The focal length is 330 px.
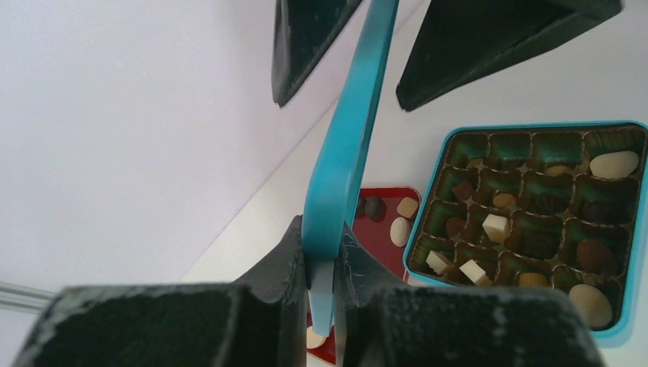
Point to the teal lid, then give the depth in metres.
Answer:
(348, 146), 0.102 metres

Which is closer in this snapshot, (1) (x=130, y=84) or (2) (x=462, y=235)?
(2) (x=462, y=235)

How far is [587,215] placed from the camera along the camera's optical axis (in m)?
0.286

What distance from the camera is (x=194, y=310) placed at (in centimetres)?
3.2

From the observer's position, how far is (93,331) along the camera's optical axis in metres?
0.031

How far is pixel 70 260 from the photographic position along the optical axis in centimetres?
62.9

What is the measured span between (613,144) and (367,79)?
30.1 cm

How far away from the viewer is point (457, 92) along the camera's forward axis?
0.485 meters

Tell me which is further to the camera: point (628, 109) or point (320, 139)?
point (320, 139)

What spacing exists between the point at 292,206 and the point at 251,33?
31.1 cm

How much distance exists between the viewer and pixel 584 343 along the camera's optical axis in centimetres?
3.2

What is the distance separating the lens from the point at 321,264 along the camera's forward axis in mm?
90

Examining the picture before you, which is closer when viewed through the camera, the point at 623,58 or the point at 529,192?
the point at 529,192

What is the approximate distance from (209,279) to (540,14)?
702 mm

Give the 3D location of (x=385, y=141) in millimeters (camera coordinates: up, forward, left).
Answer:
(70, 536, -98)

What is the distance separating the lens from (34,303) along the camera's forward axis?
2.048 ft

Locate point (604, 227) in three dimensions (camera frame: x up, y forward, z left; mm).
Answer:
(-35, 266, -228)

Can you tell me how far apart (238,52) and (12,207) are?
0.457m
